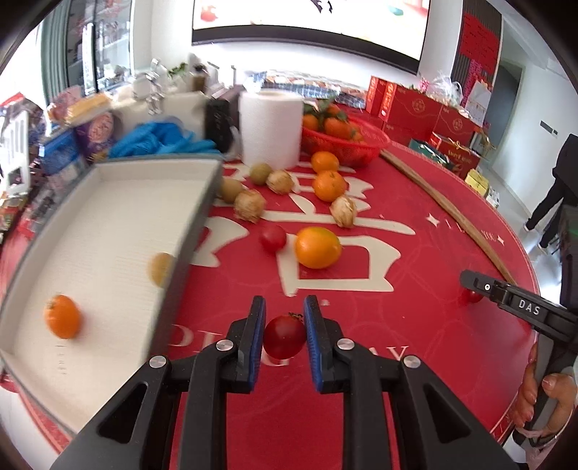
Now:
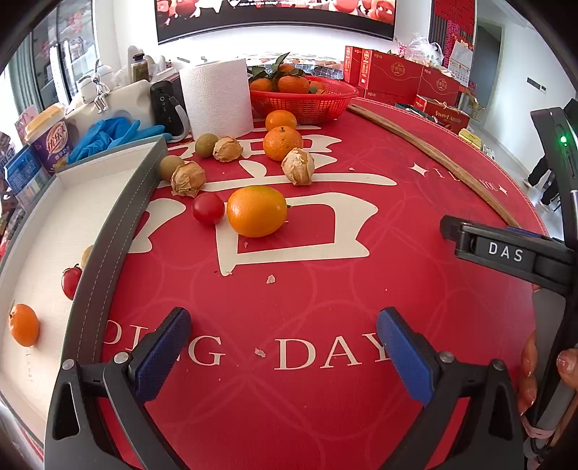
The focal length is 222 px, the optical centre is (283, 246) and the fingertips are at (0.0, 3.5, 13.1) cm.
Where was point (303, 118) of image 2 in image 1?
[343, 161]
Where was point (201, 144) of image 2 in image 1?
[257, 172]
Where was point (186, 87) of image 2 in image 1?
[248, 114]
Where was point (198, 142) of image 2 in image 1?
[254, 170]
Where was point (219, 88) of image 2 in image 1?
[278, 123]
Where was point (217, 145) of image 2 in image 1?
[272, 176]
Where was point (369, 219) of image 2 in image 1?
[394, 262]
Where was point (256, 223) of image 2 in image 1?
[319, 258]
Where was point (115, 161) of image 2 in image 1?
[165, 167]
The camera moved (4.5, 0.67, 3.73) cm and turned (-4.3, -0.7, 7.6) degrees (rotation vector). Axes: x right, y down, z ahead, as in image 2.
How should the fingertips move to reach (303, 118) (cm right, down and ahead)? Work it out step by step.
Match in image 1: (343, 161)
Lens distortion: too large to triangulate
Depth by eye ≈ 24.7 cm
Right of the camera ≈ 2.5 cm
Down from the camera ≈ -16.2 cm
Offset = (right, down, depth) − fingertips = (2.5, -16.2, 24.7) − (0.0, 3.5, 13.1) = (2.5, -19.7, 11.6) cm
Between the fingers? no
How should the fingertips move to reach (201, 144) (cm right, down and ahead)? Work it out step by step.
Match in image 1: (257, 172)
Lens distortion: too large to triangulate
Depth by eye ≈ 20.0 cm
Right of the camera ≈ -8.5 cm
Down from the camera ≈ -10.5 cm
Offset = (right, down, depth) − fingertips = (-8.5, -10.5, 20.0) − (0.0, 3.5, 13.1) = (-8.5, -14.0, 6.9) cm
Between the fingers? no
